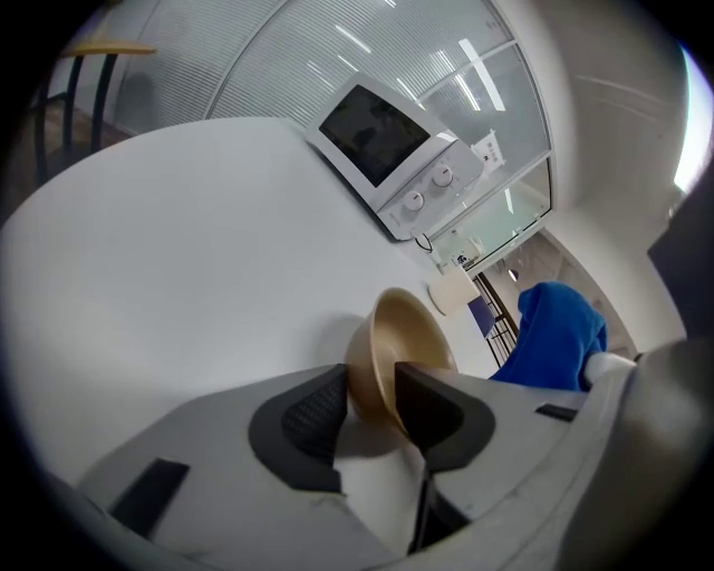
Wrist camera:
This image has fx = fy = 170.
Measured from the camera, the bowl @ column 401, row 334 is 15.0 cm away.
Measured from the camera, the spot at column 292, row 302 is 12.0 cm away.
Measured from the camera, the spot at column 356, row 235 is 26.4 cm away.
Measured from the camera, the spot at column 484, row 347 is 51.3 cm away.
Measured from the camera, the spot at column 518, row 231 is 168.7 cm away.
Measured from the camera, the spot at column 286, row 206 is 17.5 cm away.
